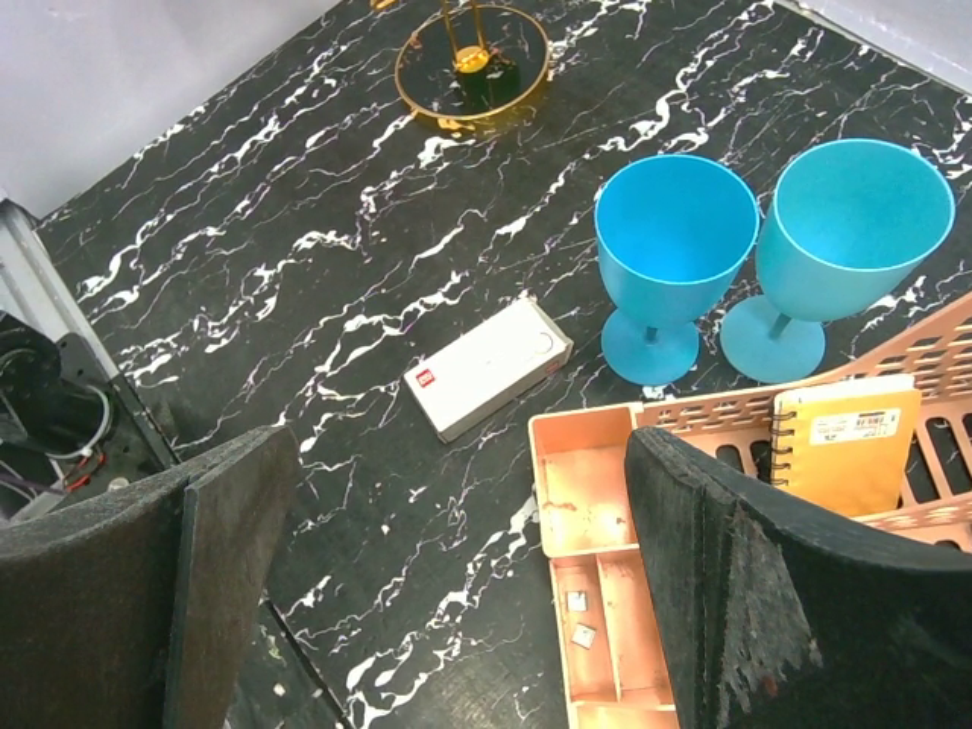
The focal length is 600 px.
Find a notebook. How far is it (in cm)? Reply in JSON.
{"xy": [842, 433], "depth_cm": 35.2}
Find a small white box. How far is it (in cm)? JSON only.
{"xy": [497, 360], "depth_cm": 44.3}
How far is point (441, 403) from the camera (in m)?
0.44
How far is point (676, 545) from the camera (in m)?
0.11
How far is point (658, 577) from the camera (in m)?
0.13
